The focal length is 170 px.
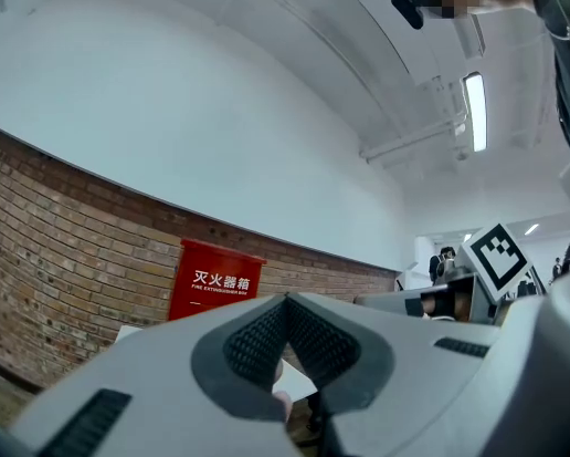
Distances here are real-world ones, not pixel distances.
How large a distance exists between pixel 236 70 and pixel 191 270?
1.460 metres

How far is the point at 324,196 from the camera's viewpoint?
57.29 inches

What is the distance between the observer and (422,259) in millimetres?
3163

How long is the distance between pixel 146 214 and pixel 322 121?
1.791 metres

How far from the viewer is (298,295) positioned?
4.42 inches

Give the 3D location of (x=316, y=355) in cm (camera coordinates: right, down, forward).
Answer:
(1.7, 7.2, 8.2)

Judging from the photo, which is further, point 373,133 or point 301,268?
point 373,133

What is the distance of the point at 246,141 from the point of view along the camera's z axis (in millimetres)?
1010

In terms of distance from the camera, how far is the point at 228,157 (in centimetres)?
92.7

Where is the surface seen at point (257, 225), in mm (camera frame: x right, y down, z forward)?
(-169, -20, 1031)

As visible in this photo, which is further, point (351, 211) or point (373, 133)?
point (373, 133)

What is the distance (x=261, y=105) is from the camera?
1.090m

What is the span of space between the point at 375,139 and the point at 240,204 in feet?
7.819

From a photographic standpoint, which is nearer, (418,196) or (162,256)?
(162,256)

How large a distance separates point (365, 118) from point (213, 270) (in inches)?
97.15

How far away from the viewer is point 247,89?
102.0 cm

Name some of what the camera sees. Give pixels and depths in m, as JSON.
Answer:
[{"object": "red box", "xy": [214, 282], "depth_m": 0.609}]

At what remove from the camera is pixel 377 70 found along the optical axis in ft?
4.109
